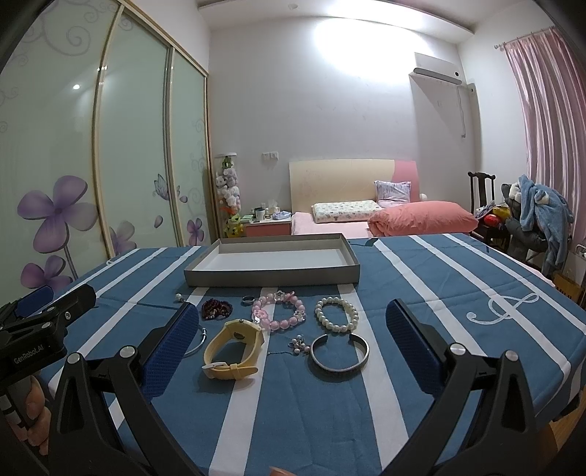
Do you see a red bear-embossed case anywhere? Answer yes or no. no
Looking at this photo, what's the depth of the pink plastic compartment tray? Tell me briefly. This photo doesn't show any pink plastic compartment tray.
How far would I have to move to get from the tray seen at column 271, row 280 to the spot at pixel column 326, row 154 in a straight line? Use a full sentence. Going straight from the tray seen at column 271, row 280 to the spot at pixel column 326, row 154 covers 7.2 ft.
